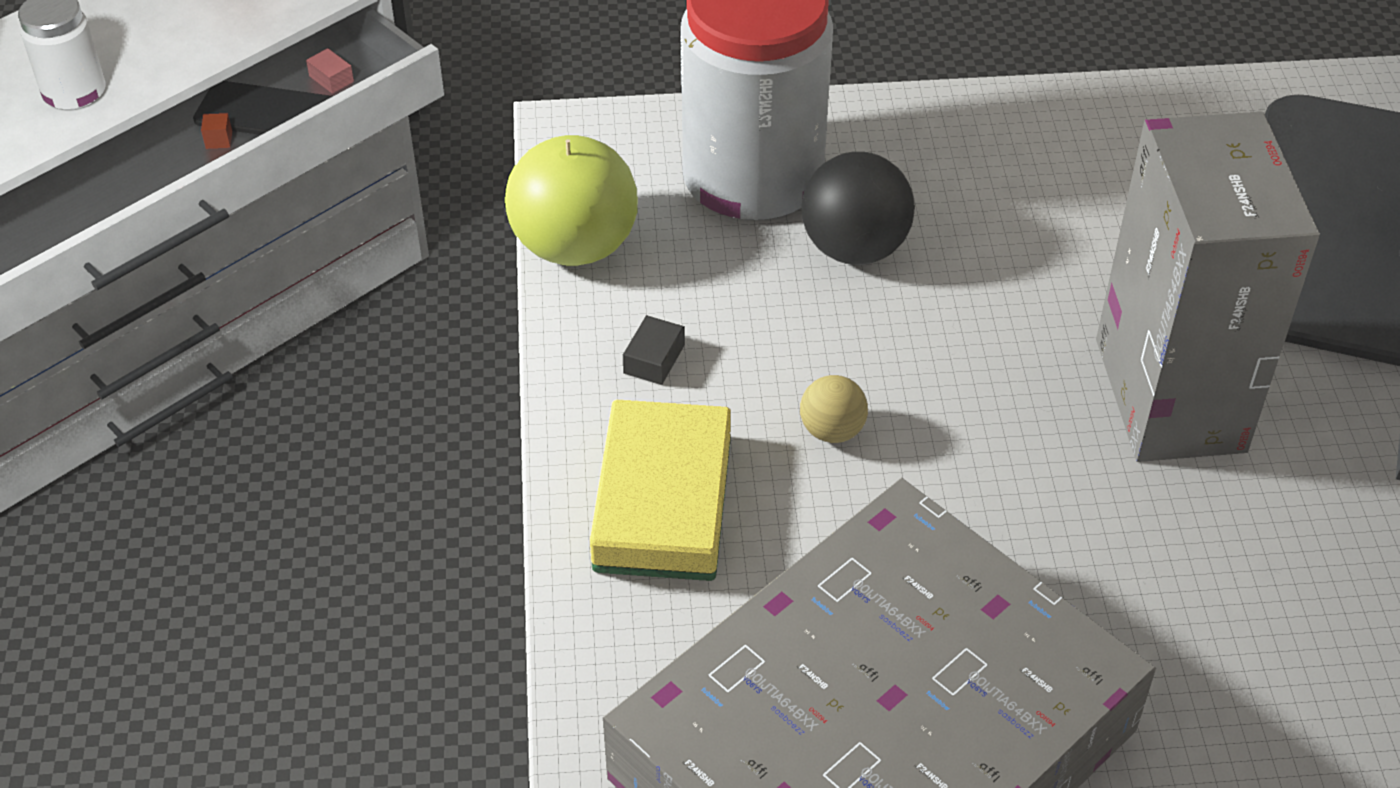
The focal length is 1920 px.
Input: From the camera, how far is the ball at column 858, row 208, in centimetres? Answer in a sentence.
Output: The camera is separated from the ball at column 858, row 208 by 109.9 centimeters.
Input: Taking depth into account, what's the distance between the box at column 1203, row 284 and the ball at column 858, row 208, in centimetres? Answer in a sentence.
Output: The box at column 1203, row 284 and the ball at column 858, row 208 are 22.7 centimeters apart.
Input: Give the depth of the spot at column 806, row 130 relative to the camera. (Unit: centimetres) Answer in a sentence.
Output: The estimated depth of the spot at column 806, row 130 from the camera is 112.7 centimeters.
